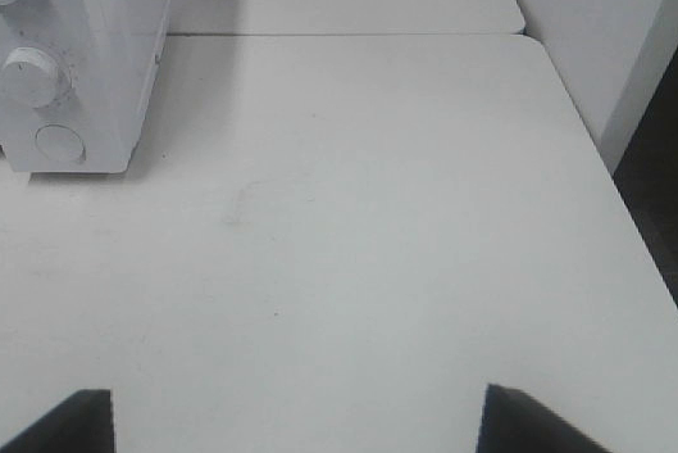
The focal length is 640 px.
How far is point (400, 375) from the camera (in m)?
0.41
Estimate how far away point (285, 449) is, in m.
0.38
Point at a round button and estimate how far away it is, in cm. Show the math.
Position in the image: (59, 143)
Endpoints: (36, 143), (82, 143)
Size in the image = 82 - 36 = 46 px
Real size ≈ 3.5 cm
Distance from the camera = focal length * real size / size in the image = 640 * 3.5 / 46 = 48.7 cm
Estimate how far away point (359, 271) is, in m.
0.47
